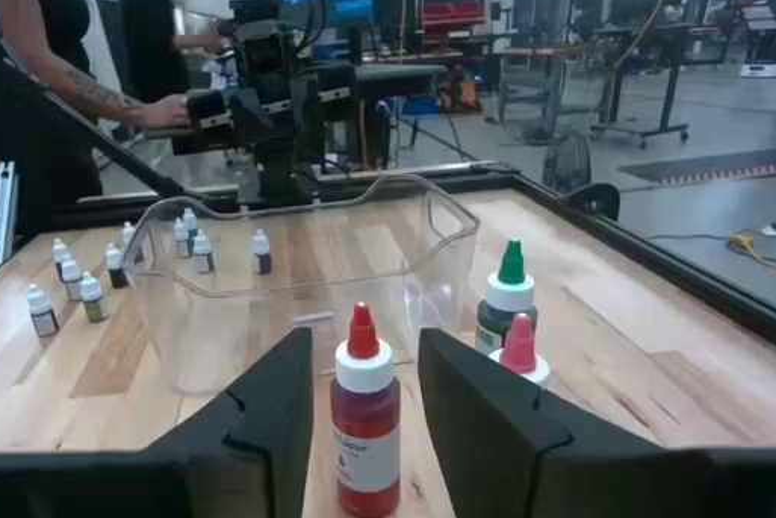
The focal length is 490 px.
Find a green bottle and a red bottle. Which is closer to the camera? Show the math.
Green bottle: pixel (510, 290), depth ~ 28.5 cm
Red bottle: pixel (366, 390), depth ~ 22.4 cm
Depths: 22.4 < 28.5
Closer: red bottle
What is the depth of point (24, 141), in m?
0.662
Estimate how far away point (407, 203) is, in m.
0.455
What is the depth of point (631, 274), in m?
0.484
